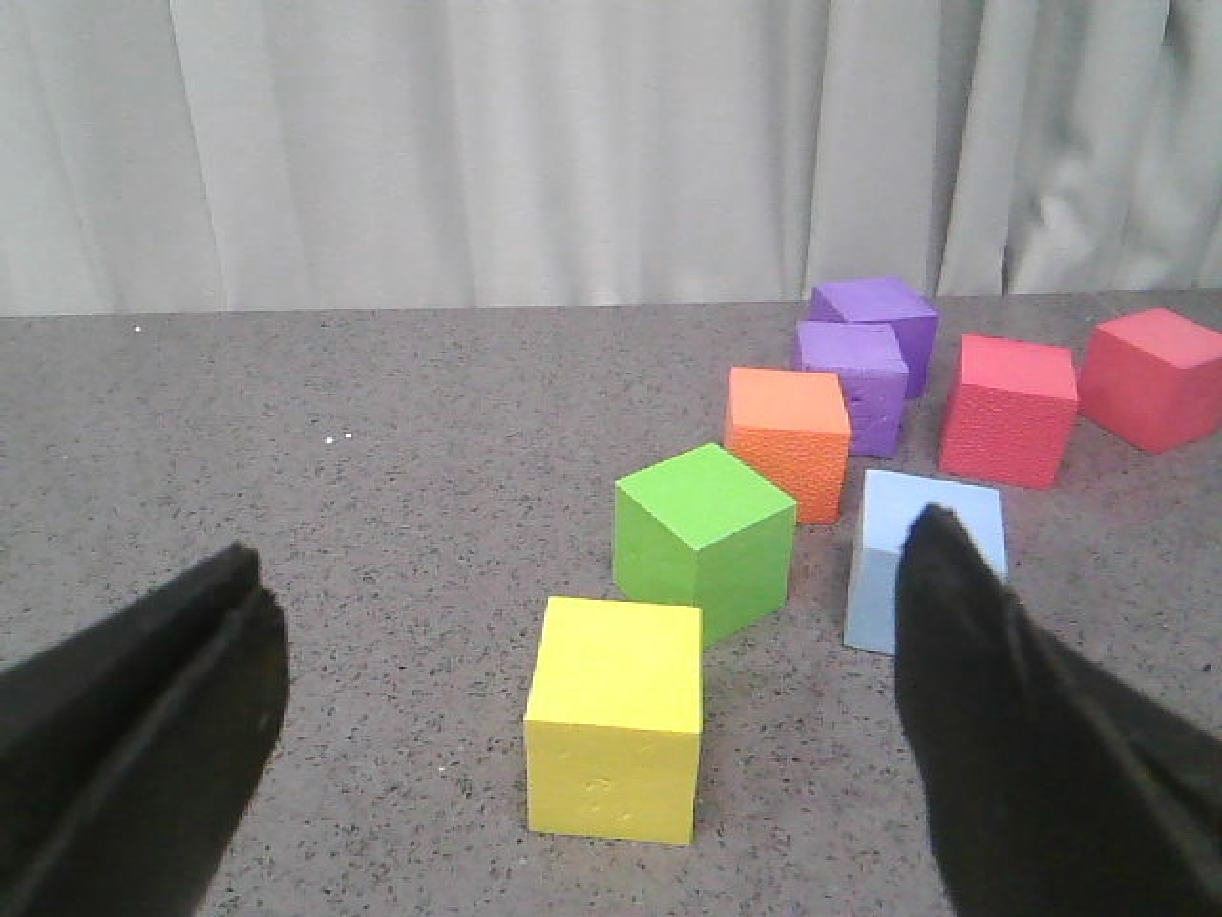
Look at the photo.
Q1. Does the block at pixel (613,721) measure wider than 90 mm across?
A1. No

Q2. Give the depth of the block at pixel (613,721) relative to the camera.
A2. About 317 mm

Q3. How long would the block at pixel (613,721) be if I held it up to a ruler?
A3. About 83 mm

